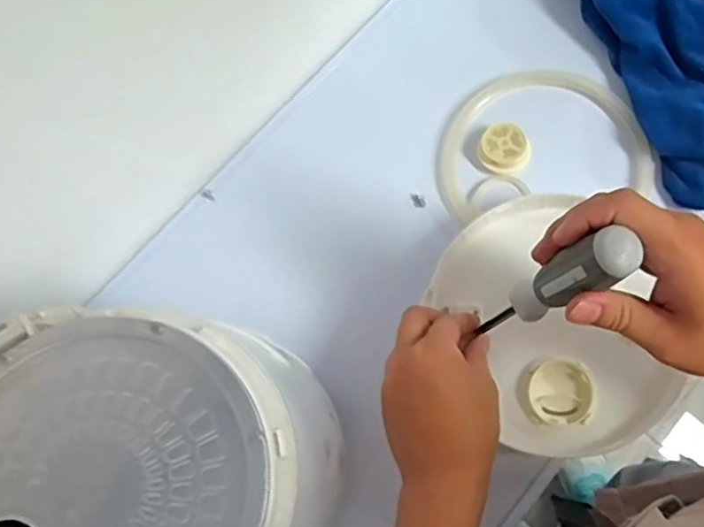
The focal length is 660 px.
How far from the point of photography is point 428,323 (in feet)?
1.57

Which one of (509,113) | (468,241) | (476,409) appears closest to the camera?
(476,409)

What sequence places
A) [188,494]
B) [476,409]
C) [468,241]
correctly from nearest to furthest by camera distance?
[188,494] → [476,409] → [468,241]

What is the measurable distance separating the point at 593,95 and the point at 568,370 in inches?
10.41

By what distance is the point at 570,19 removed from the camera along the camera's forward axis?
0.61 m

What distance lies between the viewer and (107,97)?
61.7 centimetres

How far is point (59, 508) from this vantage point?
394 millimetres

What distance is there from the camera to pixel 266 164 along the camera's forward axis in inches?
25.19

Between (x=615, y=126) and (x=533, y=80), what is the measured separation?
0.291 ft

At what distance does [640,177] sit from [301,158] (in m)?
0.31

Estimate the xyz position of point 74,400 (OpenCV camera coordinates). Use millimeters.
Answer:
(-147, 75, 406)

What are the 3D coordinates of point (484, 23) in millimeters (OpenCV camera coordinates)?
(129, -231, 611)

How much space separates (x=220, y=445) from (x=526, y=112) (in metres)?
0.39

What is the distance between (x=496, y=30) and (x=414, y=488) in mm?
426

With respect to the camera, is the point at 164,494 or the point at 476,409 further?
the point at 476,409

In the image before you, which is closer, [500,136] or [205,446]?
[205,446]

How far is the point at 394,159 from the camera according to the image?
603 millimetres

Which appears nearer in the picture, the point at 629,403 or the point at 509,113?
the point at 629,403

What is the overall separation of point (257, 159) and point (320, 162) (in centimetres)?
6.1

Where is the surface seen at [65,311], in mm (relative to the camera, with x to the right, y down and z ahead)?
(-162, 28, 432)

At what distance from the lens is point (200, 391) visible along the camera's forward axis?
392 millimetres

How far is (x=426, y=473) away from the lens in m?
0.42

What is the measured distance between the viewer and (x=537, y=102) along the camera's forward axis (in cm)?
59.0
